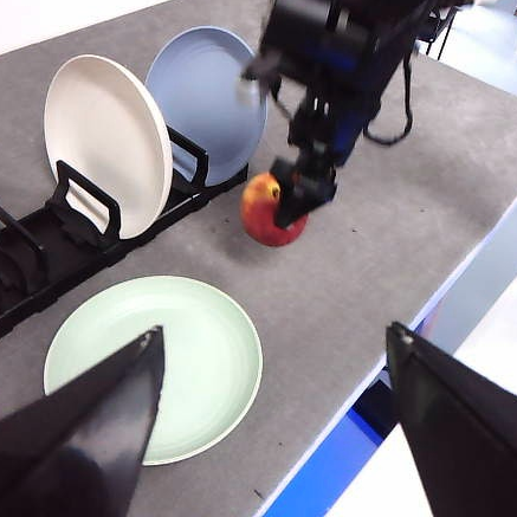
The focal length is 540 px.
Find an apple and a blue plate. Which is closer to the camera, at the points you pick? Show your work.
Apple: pixel (260, 196), depth ≈ 56.8 cm
Blue plate: pixel (200, 94), depth ≈ 70.7 cm
Depths: 56.8 < 70.7
Answer: apple
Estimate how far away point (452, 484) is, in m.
0.098
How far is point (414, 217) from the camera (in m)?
0.734
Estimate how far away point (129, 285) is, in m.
0.572
